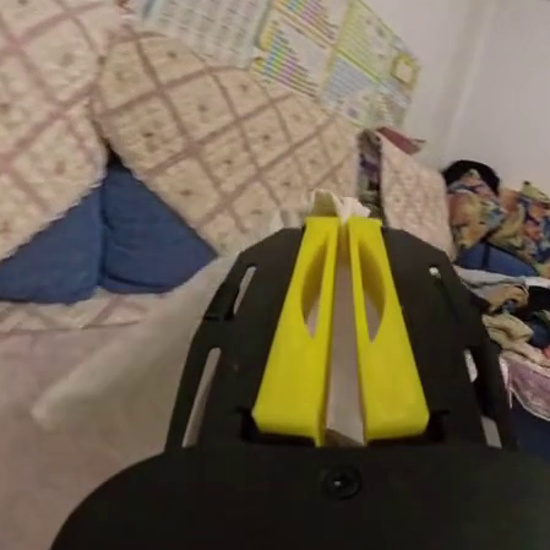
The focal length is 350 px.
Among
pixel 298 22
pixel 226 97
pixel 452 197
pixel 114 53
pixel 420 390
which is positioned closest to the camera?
pixel 420 390

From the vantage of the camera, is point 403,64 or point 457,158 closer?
point 403,64

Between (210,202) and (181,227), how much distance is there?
10.2 cm

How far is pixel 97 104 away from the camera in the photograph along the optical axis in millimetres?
685

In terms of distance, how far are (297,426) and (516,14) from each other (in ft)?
11.781

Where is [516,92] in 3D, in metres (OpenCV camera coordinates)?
(1.950, -1.461, 2.082)

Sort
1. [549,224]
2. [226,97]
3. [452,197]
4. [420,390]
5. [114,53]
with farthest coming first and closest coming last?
[452,197] → [549,224] → [226,97] → [114,53] → [420,390]

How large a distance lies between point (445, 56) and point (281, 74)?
5.904ft

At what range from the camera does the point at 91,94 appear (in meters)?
0.666

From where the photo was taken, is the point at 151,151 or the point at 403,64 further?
the point at 403,64

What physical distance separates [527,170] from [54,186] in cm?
290.7

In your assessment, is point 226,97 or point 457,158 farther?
point 457,158

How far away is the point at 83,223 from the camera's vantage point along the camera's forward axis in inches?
28.21

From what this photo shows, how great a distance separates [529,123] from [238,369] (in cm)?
306.5

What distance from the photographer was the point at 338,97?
1.702 m

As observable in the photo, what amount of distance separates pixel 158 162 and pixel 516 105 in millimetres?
2795

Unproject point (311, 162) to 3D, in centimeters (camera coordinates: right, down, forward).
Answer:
(12.4, -39.5, 116.7)

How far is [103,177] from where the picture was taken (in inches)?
29.77

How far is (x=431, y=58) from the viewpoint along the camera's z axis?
2.085m

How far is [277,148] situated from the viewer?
1.038 m

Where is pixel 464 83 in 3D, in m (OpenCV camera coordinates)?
(1.593, -1.616, 2.333)

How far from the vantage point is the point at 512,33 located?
6.552 feet

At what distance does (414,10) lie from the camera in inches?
67.96
